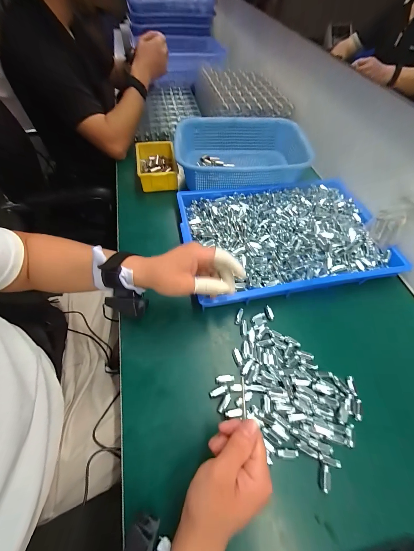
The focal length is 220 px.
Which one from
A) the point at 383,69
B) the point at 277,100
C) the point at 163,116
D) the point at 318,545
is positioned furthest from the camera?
the point at 383,69

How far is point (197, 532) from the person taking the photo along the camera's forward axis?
201 millimetres

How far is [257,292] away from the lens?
38.1cm

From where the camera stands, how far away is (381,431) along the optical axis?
374mm

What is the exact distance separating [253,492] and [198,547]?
2.54 inches

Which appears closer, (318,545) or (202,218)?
(318,545)

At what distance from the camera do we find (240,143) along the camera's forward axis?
26.27 inches

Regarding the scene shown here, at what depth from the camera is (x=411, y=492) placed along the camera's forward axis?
317 mm

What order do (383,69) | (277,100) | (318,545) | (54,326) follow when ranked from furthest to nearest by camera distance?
1. (383,69)
2. (277,100)
3. (54,326)
4. (318,545)

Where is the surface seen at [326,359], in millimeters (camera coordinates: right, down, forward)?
(243, 171, 445)

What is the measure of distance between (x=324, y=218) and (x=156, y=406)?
1.568 ft

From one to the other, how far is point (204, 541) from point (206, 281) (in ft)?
0.835

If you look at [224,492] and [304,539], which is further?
[304,539]

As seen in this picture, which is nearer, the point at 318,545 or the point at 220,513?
the point at 220,513

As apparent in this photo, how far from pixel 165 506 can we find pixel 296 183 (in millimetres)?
637

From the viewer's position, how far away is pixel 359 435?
15.00 inches

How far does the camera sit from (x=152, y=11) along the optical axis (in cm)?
89.2

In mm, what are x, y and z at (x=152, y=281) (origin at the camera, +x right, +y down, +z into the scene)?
(-76, 8, 306)

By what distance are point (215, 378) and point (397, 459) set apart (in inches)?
12.43

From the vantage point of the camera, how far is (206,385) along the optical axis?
13.14 inches

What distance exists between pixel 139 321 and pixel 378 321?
450mm

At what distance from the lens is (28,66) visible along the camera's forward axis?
65.7cm

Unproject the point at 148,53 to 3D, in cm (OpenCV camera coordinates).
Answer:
(-14.8, -56.4, 55.8)
